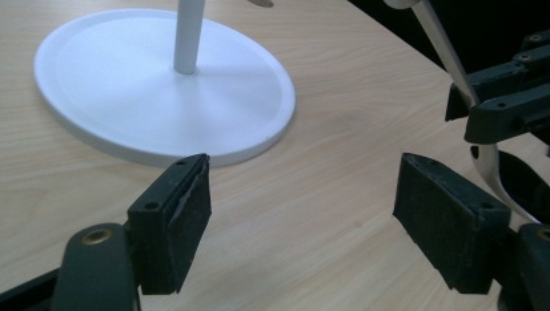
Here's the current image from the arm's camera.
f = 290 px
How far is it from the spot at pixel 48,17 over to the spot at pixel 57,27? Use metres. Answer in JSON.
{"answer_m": 0.018}
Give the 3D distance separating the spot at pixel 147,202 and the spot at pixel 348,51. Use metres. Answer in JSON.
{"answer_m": 0.412}
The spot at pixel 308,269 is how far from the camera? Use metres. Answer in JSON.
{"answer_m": 0.178}
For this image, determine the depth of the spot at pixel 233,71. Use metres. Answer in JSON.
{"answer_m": 0.277}
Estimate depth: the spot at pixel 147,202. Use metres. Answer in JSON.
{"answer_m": 0.070}
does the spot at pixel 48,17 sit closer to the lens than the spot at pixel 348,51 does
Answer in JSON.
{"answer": true}
